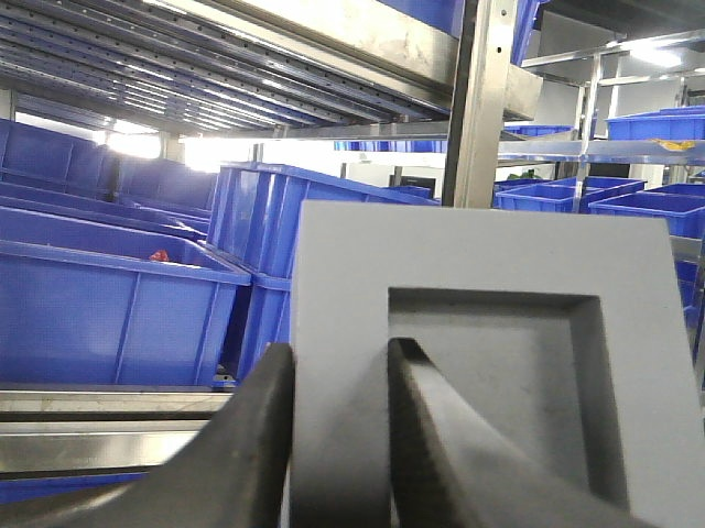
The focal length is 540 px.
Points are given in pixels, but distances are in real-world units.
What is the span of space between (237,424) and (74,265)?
619 millimetres

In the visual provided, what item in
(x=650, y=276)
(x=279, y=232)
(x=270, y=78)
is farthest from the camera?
(x=270, y=78)

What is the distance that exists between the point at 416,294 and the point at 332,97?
0.993m

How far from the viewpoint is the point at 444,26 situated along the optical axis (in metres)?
0.818

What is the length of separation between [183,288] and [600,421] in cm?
63.5

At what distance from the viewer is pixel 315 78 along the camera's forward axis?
2.915ft

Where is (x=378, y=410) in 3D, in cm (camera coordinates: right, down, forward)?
(0.8, 3.5, 11.1)

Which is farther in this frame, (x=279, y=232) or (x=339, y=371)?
(x=279, y=232)

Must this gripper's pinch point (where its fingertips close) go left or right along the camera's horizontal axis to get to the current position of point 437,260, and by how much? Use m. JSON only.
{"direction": "right", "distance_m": 0.021}

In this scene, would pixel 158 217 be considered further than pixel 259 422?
Yes

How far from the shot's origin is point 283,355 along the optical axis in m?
0.107

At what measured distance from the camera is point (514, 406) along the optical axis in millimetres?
123

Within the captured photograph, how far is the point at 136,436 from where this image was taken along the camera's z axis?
2.037 feet

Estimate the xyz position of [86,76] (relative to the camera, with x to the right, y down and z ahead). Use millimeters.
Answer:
(-522, -340, 1143)

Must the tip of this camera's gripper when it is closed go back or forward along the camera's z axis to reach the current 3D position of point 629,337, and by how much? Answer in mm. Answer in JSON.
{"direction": "back", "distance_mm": 35}

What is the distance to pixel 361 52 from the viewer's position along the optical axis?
75.6cm

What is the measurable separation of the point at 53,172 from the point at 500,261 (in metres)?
1.595

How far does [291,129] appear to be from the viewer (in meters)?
1.604

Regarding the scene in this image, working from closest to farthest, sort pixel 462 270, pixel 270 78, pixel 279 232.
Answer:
pixel 462 270 < pixel 279 232 < pixel 270 78

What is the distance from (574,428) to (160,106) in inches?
58.14

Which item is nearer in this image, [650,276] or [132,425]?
[650,276]

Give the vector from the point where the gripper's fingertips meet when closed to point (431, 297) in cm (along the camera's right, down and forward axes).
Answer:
(2.1, -1.7, 0.1)

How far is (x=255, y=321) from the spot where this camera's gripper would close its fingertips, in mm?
673

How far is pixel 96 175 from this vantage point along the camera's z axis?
5.676 feet

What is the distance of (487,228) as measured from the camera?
0.390ft

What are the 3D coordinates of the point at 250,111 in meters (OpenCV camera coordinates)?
(-0.227, -0.333, 1.416)

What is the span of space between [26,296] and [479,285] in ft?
2.061
